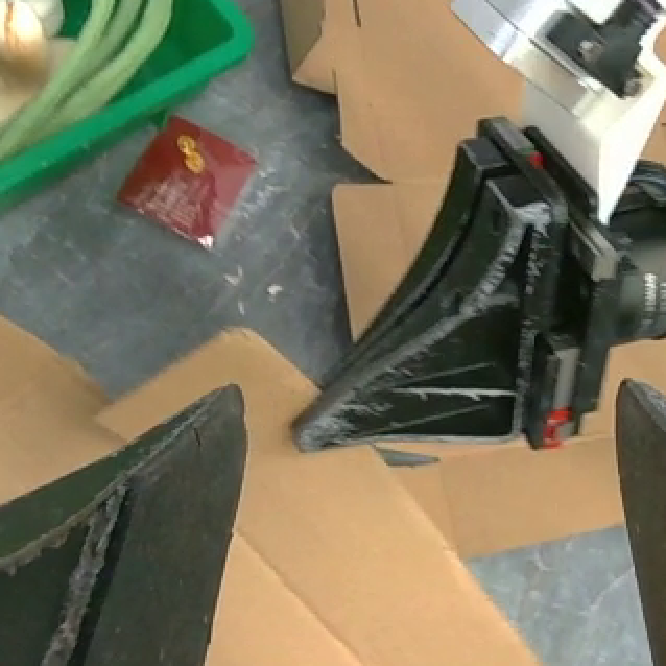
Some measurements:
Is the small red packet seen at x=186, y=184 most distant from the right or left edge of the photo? right
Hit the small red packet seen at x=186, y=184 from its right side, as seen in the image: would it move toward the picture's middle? no
